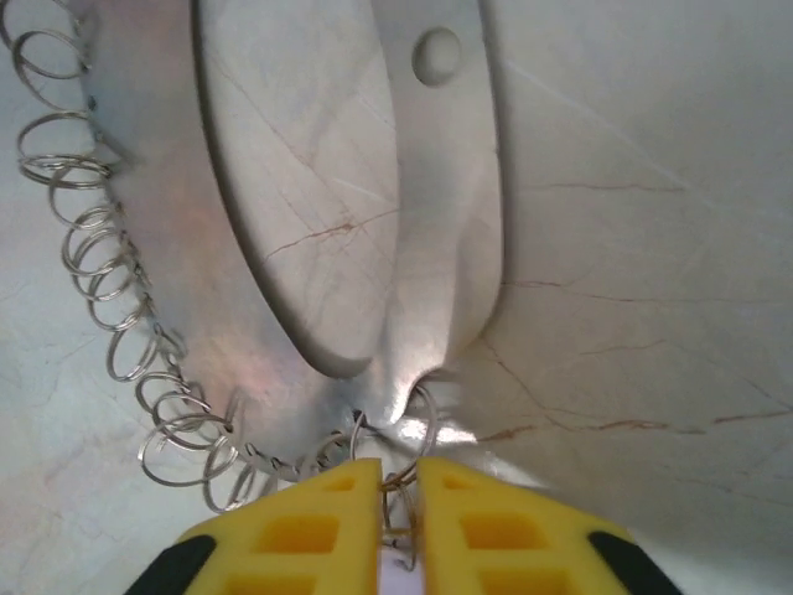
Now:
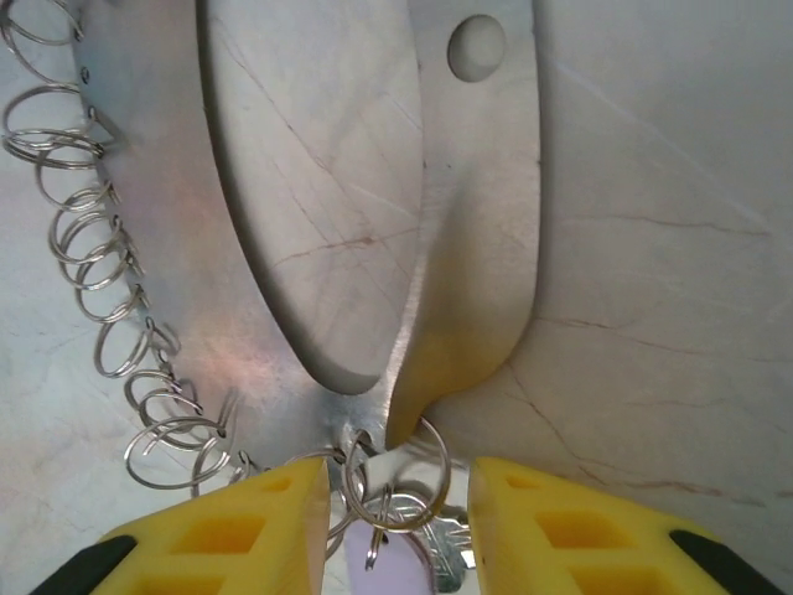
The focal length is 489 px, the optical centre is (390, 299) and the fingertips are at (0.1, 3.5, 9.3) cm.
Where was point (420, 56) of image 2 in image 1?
[389, 65]
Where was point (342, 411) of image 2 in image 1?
[339, 394]
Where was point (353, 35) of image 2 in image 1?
[325, 44]
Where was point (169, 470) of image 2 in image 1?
[178, 467]
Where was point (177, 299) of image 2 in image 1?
[183, 304]
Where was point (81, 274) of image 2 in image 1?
[93, 286]
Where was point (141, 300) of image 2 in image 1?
[150, 308]
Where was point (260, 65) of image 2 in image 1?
[245, 76]
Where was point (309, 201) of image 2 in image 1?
[294, 195]
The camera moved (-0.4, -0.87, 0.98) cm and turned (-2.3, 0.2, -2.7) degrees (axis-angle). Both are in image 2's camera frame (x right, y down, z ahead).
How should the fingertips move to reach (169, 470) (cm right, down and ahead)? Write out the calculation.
Same point in image 1: (178, 467)
Lens distortion: small
With the camera's turn undone = (178, 467) rotated by (2.3, -0.2, 2.7) degrees = (171, 436)
Parallax in y = 436 − 470 = -34 px
Pixels from centre = 436 − 299 = 137 px
Depth = (focal length × move down − pixels from centre × move ahead) ÷ parallax = (489 × (-0.87) − 137 × 0.98) ÷ (-34) = (-425.43 − 134.26) ÷ (-34) = -559.69 ÷ (-34) = 16.5 cm
Right of the camera = (x − centre x) × depth ÷ focal length = (169 − 390) × 16.5 ÷ 489 = -7.5 cm
Down from the camera = (y − centre y) × depth ÷ focal length = (470 − 299) × 16.5 ÷ 489 = 5.8 cm
Offset = (right, down, depth) − fingertips = (-7.5, 5.8, 16.5) − (0.1, 3.5, 9.3) = (-7.6, 2.3, 7.2) cm
Between the fingers? no
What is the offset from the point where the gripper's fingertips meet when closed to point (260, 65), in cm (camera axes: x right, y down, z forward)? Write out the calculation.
Same point in image 1: (245, 76)
Lens distortion: small
With the camera's turn undone = (245, 76) rotated by (2.3, -0.2, 2.7) degrees = (252, 45)
Parallax in y = 45 − 65 = -20 px
Pixels from centre = 45 − 299 = -254 px
Depth = (focal length × move down − pixels from centre × move ahead) ÷ parallax = (489 × (-0.87) − (-254) × 0.98) ÷ (-20) = (-425.43 − (-248.92)) ÷ (-20) = -176.51 ÷ (-20) = 8.8 cm
Right of the camera = (x − centre x) × depth ÷ focal length = (260 − 390) × 8.8 ÷ 489 = -2.3 cm
Down from the camera = (y − centre y) × depth ÷ focal length = (65 − 299) × 8.8 ÷ 489 = -4.2 cm
Offset = (right, down, depth) − fingertips = (-2.3, -4.2, 8.8) − (0.1, 3.5, 9.3) = (-2.4, -7.7, -0.5) cm
Between the fingers? no
